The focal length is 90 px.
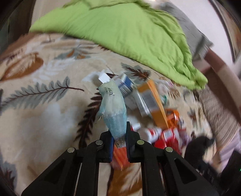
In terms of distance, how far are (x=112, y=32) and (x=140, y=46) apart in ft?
0.516

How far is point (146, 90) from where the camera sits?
16.6 centimetres

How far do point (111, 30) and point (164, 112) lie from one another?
39.3cm

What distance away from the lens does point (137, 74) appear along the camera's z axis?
341mm

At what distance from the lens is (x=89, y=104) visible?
17.5 centimetres

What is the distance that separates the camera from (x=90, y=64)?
22.0 centimetres

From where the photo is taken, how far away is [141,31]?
1.283 feet

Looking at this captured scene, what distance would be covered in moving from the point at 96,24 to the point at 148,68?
32.8cm

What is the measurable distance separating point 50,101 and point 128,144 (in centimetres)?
15.6

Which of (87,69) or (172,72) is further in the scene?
(172,72)

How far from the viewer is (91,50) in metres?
0.306

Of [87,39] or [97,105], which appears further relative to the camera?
[87,39]

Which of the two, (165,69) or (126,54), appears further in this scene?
(165,69)

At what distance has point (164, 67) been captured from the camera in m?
0.451

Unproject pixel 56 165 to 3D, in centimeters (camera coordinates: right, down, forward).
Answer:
(-4.6, 4.8, 4.3)

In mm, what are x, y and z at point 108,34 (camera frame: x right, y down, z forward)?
(-51, -291, 332)

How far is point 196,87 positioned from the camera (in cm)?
56.4
